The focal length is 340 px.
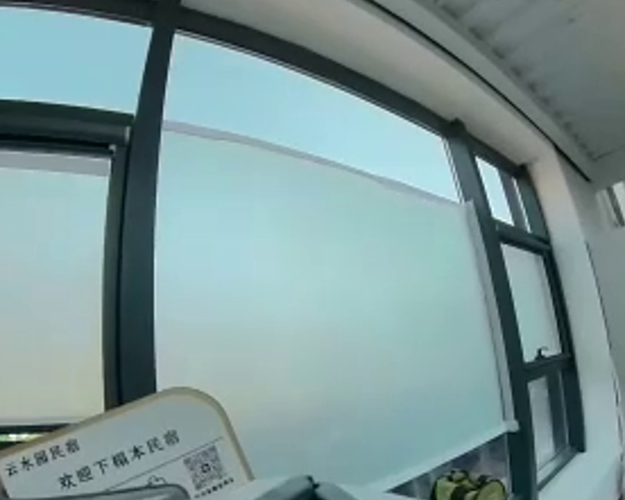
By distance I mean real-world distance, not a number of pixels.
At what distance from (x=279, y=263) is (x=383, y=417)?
63.8cm

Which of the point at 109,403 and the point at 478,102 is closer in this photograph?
the point at 109,403

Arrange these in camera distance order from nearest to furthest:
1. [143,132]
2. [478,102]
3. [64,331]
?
[64,331], [143,132], [478,102]

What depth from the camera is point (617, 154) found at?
2.72m

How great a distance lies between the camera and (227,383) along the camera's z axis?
85.2 centimetres

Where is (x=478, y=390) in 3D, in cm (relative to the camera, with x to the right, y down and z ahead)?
(78.1, 63.2, 139.9)

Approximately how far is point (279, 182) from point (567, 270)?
7.054 ft

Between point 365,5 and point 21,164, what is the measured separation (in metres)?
1.41

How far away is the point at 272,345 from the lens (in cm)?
96.2

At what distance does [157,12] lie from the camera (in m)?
1.09

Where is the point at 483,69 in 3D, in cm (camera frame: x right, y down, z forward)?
(94.3, -105.1, 175.9)

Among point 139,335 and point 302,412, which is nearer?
point 139,335

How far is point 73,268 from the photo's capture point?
83.6cm

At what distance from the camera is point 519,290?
1.87 m

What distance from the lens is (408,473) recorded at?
3.399ft

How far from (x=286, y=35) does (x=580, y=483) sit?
8.722 ft

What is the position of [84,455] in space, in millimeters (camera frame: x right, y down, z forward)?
(-105, 89, 121)

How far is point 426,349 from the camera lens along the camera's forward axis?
51.12 inches

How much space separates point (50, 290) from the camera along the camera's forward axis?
2.590 ft

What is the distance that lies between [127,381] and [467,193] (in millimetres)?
1884

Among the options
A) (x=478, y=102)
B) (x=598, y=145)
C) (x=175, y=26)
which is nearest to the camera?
(x=175, y=26)

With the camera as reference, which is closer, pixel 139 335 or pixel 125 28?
pixel 139 335

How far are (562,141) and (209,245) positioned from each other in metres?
2.84
